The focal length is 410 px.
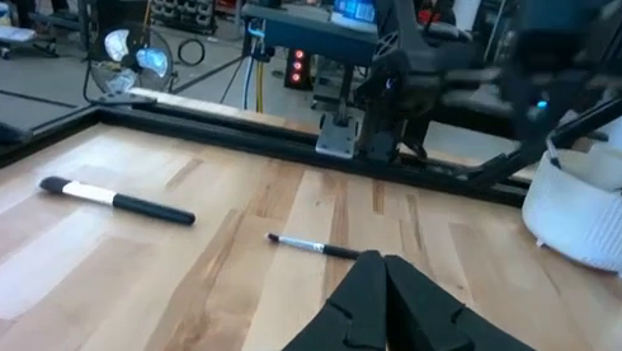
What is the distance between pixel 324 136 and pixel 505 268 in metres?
0.295

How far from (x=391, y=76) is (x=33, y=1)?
4118mm

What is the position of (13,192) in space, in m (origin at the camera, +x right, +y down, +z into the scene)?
(-0.254, 0.015, 0.375)

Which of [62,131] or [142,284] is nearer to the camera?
[142,284]

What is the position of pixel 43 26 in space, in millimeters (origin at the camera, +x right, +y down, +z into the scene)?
(-2189, -1223, 3661)

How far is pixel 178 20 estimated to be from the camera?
4.567 meters

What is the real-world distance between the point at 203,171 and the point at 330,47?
443 millimetres

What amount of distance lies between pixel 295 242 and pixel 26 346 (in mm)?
198

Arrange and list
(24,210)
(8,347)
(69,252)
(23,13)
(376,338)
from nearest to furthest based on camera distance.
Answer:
(376,338), (8,347), (69,252), (24,210), (23,13)

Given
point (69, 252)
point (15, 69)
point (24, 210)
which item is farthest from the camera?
point (15, 69)

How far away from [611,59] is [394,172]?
27.2 centimetres

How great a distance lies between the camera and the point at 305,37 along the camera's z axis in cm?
82.4

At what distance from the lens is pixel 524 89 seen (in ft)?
1.077

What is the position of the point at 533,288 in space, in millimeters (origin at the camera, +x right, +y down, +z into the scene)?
(210, 105, 362)

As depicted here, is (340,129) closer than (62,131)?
No

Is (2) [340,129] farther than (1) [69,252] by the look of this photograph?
Yes

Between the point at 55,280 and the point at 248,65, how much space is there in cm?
73.8

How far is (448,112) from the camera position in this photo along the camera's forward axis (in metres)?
0.823

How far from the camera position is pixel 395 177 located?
1.731ft

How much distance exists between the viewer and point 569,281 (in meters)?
0.382

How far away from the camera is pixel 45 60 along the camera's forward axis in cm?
359.5

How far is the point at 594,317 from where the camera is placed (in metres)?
0.335

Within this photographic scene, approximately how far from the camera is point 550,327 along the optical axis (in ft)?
1.029
